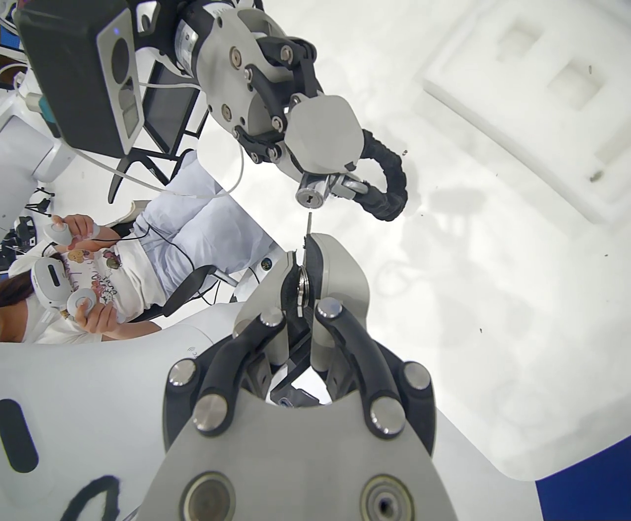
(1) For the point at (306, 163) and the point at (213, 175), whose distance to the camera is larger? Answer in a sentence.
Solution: My answer is the point at (213, 175).
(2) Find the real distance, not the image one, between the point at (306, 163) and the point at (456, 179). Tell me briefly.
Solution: approx 323 mm
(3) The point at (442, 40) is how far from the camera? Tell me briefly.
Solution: Close to 336 mm.
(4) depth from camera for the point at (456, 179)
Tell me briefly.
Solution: 355 mm.
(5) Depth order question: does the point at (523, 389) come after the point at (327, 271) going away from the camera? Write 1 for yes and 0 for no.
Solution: 1
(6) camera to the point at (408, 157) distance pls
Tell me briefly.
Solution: Estimated at 385 mm.
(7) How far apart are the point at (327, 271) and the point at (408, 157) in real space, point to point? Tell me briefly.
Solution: roughly 364 mm
